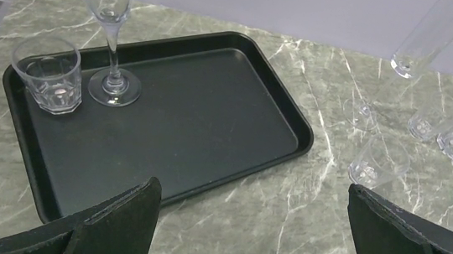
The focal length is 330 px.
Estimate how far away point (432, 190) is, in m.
0.526
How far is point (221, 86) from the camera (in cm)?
49.6
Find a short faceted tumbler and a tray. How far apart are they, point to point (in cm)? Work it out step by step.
Short faceted tumbler: at (46, 62), depth ≈ 38.8 cm
Tray: at (214, 119), depth ≈ 46.1 cm
Difference in the image plane ≈ 19.9 cm
Depth difference = 46.1 − 38.8 = 7.3 cm
Straight-line distance = √(difference in the image plane² + depth difference²) = √(19.9² + 7.3²) = 21.2 cm
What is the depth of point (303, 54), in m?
0.596
